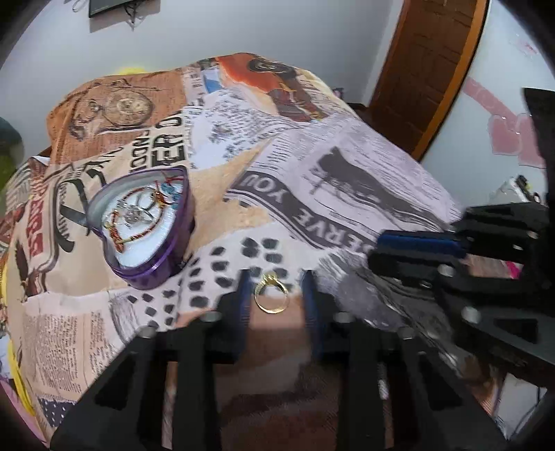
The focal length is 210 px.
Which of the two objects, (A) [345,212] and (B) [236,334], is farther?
(A) [345,212]

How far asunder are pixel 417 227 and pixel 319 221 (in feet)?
0.321

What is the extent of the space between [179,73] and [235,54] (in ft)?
0.664

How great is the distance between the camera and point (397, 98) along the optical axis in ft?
4.838

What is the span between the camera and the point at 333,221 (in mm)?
159

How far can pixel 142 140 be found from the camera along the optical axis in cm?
22.2

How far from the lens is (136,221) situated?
0.479 feet

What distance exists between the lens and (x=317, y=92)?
48.7 cm

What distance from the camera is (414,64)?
114.5 cm

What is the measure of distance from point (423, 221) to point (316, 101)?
407 millimetres

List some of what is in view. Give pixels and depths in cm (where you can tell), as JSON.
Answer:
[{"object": "purple heart-shaped tin", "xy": [152, 250], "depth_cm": 13.0}, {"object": "newsprint-patterned bedspread", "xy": [347, 180], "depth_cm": 20.4}, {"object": "gold ring", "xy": [272, 293]}]

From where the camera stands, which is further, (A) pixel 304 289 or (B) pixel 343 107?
(B) pixel 343 107

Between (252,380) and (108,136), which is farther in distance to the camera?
(108,136)

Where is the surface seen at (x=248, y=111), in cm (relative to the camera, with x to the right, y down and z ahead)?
(-4.3, -16.4, 28.1)

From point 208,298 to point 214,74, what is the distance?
67.3cm

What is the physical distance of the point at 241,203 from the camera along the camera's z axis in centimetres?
15.5

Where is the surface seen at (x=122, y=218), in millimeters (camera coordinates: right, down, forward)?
(-132, -4, 145)

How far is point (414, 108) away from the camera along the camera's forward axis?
4.456 feet
